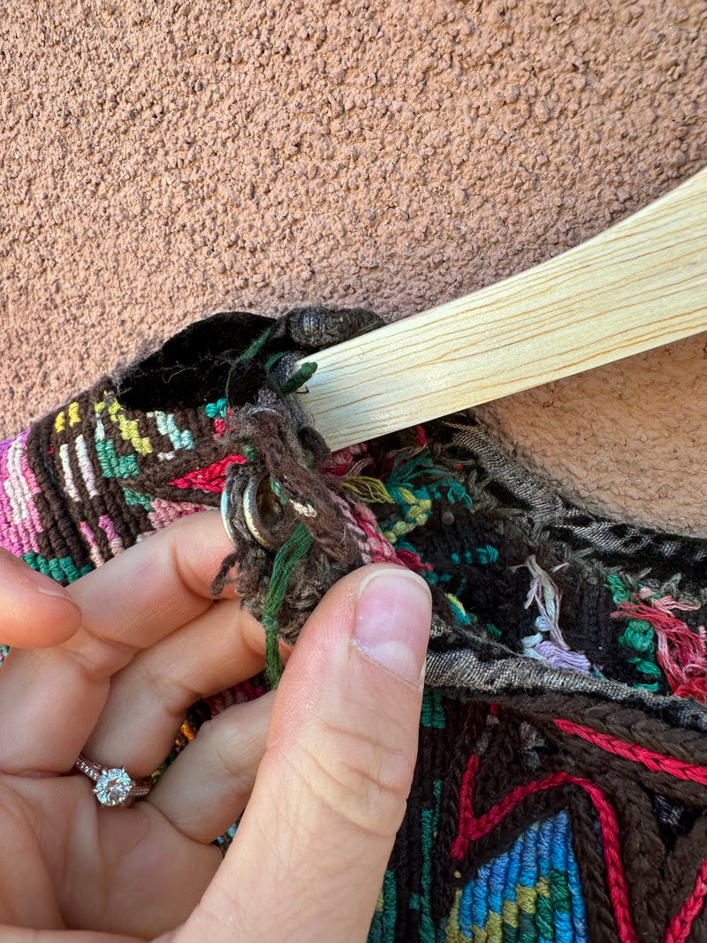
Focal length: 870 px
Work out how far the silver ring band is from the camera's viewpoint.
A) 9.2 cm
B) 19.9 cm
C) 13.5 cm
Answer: C) 13.5 cm
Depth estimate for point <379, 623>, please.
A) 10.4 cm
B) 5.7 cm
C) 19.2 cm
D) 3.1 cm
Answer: A) 10.4 cm
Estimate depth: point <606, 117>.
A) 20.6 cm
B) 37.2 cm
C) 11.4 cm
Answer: C) 11.4 cm
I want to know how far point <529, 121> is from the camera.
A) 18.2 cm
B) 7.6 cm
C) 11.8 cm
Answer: C) 11.8 cm
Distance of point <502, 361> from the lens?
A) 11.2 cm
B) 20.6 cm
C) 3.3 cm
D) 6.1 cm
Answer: A) 11.2 cm
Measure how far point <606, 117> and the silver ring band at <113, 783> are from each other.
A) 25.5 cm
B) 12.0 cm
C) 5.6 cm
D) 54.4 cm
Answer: B) 12.0 cm
